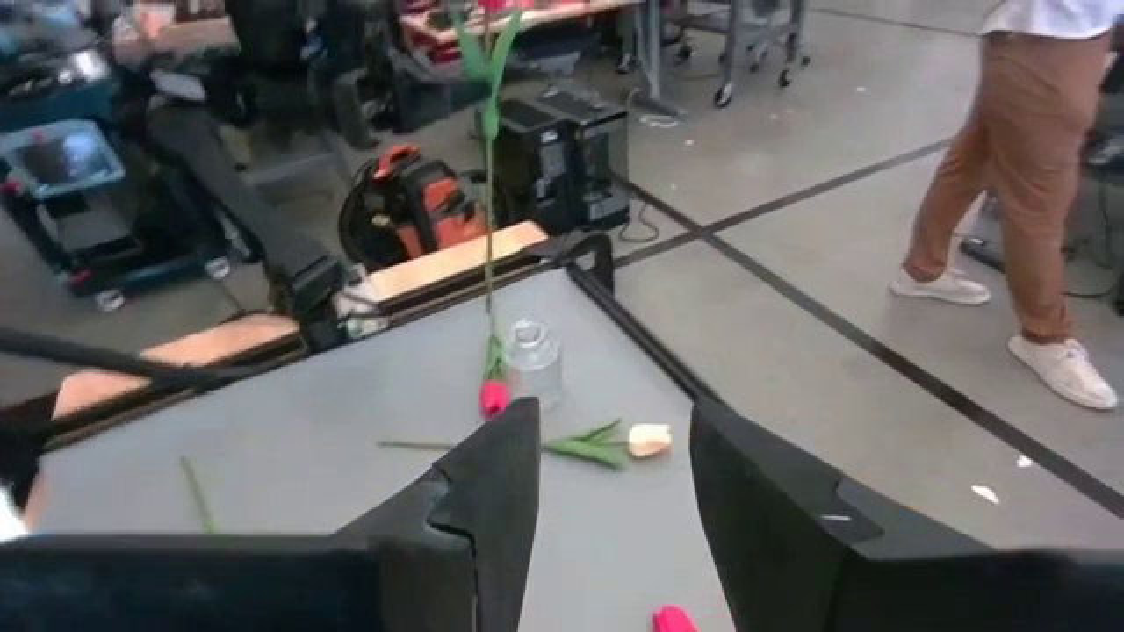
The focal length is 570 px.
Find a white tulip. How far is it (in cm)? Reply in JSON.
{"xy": [650, 436], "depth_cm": 59.5}
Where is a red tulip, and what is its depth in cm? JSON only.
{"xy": [494, 388], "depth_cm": 66.7}
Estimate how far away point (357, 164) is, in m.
2.81
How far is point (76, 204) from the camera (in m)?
2.29
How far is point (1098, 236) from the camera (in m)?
2.22
